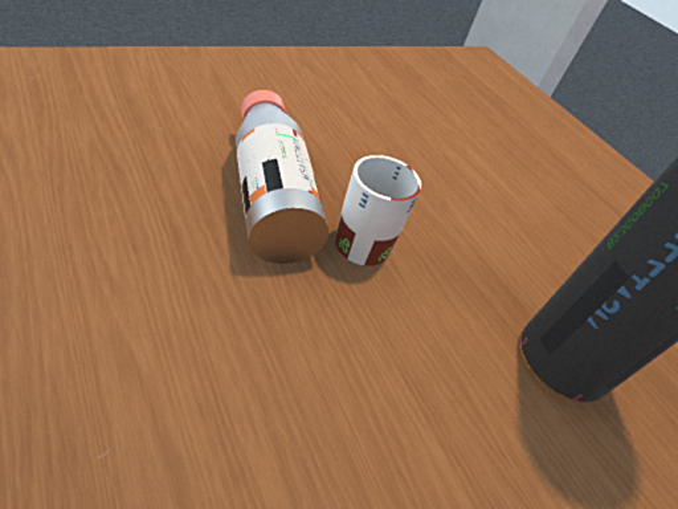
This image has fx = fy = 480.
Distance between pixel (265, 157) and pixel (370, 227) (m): 0.071 m
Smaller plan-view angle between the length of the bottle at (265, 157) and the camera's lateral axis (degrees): 77 degrees
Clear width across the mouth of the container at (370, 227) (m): 0.035 m
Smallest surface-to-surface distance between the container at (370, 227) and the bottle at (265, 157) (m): 0.012 m
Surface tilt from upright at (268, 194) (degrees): 57 degrees
